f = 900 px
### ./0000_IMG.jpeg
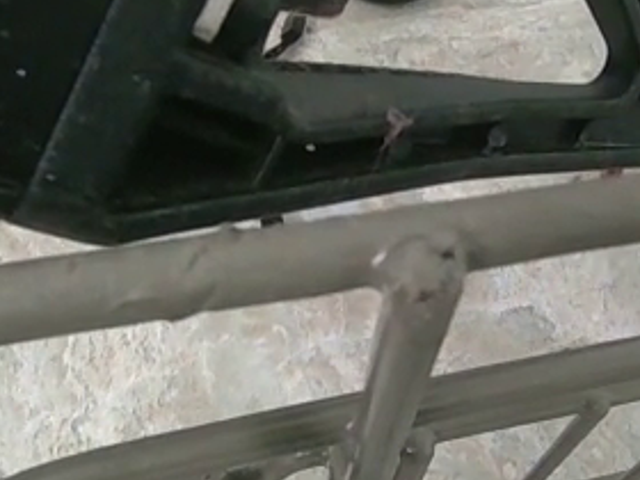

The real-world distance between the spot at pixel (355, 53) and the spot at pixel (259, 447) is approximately 301 mm.
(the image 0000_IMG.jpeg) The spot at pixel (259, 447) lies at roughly 88 mm from the camera.
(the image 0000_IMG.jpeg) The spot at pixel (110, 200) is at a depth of 67 mm.
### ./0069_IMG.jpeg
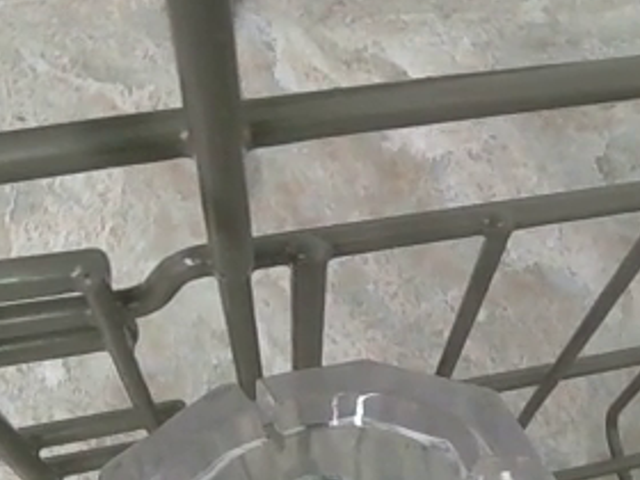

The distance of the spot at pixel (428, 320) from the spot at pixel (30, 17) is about 189 mm.
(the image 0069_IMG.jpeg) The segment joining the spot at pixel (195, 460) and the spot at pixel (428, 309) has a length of 174 mm.
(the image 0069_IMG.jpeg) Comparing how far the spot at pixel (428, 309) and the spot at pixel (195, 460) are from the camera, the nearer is the spot at pixel (195, 460).
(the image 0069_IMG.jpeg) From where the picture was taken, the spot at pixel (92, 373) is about 285 mm away.
